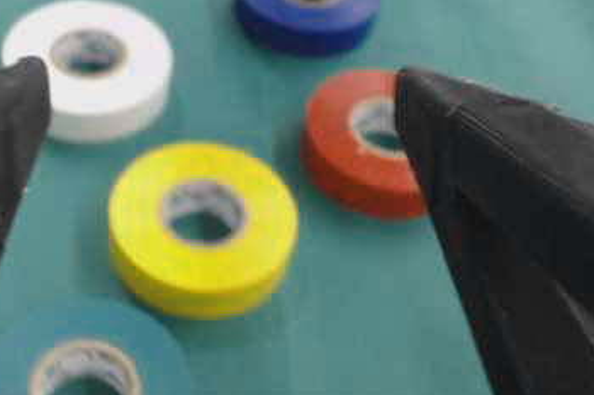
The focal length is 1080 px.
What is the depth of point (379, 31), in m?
0.560
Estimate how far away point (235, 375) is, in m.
0.398
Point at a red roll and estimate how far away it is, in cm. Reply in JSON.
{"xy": [355, 158], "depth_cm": 45.9}
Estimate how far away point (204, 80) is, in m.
0.516
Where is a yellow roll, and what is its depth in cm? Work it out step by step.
Pixel: (192, 278)
Edge pixels: (111, 230), (296, 230)
Apparent size = 296 − 111 = 185 px
Physical size ≈ 7.3 cm
Distance = focal length × physical size / apparent size = 1080 × 7.3 / 185 = 42.6 cm
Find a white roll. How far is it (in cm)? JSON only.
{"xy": [106, 56], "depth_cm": 50.6}
